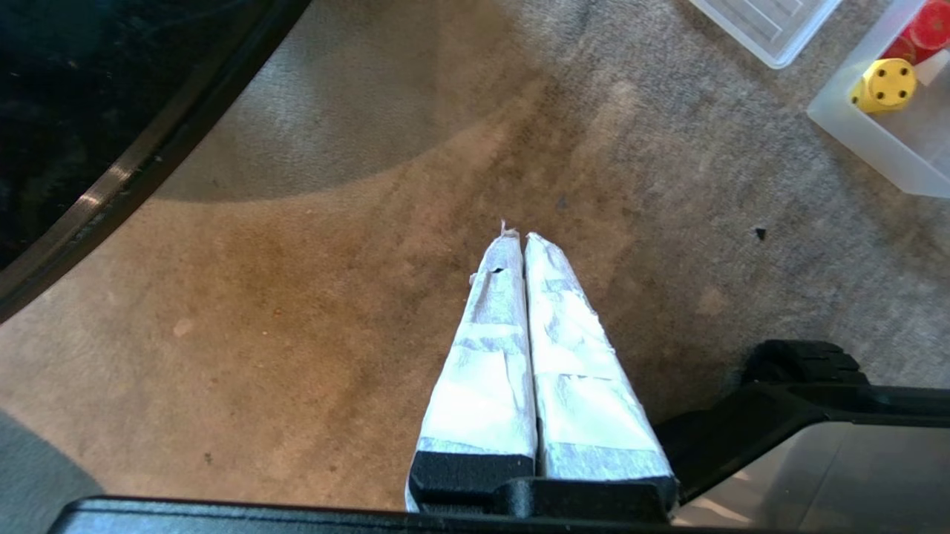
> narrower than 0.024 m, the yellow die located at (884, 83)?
No.
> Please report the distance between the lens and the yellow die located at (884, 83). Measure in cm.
48.8
